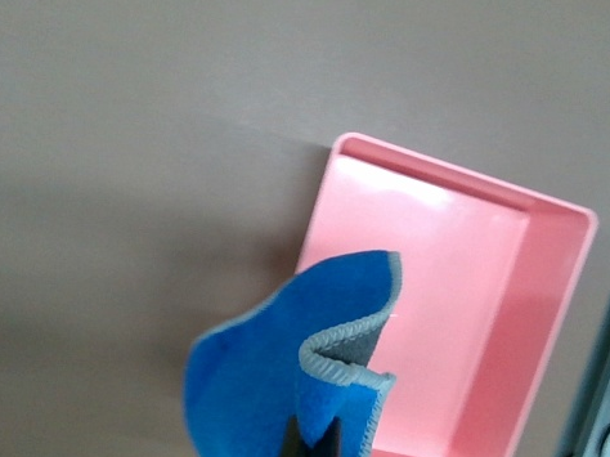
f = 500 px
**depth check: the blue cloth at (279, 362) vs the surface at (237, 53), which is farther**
surface at (237, 53)

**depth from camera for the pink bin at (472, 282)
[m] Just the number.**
0.520

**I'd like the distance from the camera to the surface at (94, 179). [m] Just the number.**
0.488

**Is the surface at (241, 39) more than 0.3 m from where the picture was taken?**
yes

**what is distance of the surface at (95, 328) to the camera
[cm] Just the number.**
50.4

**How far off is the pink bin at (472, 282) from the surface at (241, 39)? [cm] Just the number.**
33.7

